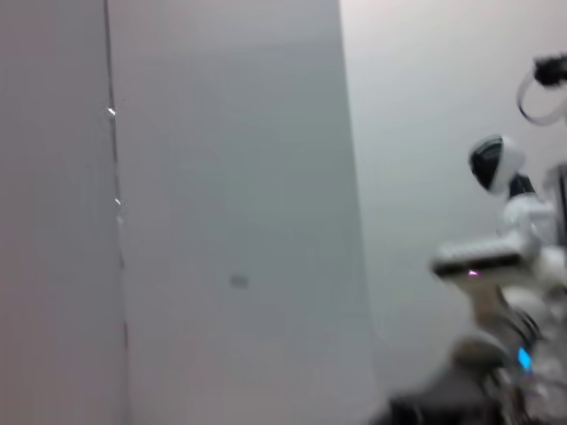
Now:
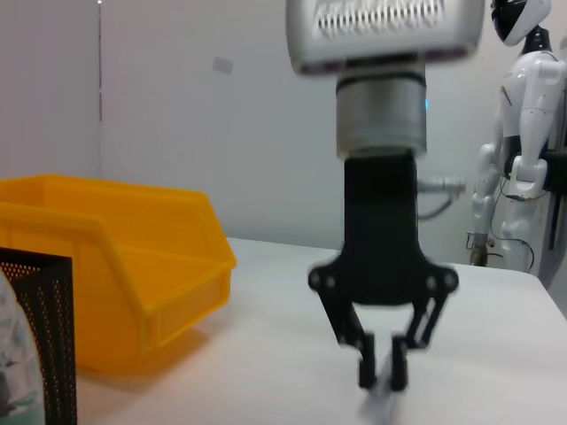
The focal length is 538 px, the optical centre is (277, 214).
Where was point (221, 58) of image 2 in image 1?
[238, 276]
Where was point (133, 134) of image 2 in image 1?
[160, 359]
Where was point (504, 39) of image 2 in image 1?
[488, 189]
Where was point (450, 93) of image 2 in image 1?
[448, 241]
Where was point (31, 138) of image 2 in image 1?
[67, 394]
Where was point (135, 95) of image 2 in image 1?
[160, 321]
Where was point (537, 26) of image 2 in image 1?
[515, 173]
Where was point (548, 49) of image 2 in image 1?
[532, 192]
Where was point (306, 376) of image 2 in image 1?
out of view
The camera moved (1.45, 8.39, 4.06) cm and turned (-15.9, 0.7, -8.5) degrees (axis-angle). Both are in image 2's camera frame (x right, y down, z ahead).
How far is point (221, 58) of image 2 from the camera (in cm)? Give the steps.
Match in image 1: (238, 276)
Lens distortion: small
With the camera's turn undone = (238, 276) rotated by (15.9, -0.7, 8.5) degrees = (233, 119)
Disparity in y = 119 - 58 = 61 px
Pixels from centre = 119 - 214 = -95 px
Depth = (focal length * move down - pixels from centre * move ahead) / disparity = (538 * 8.39 - (-95) * 4.06) / 61 = (4513.82 - (-385.7)) / 61 = 4899.52 / 61 = 80.3 cm
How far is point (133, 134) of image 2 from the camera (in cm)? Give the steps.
Match in image 1: (160, 359)
Lens distortion: small
With the camera's turn undone = (160, 359) rotated by (15.9, -0.7, 8.5) degrees = (148, 188)
Disparity in y = 188 - 134 = 54 px
Pixels from centre = 188 - 214 = -26 px
Depth = (focal length * move down - pixels from centre * move ahead) / disparity = (538 * 8.39 - (-26) * 4.06) / 54 = (4513.82 - (-105.56)) / 54 = 4619.38 / 54 = 85.5 cm
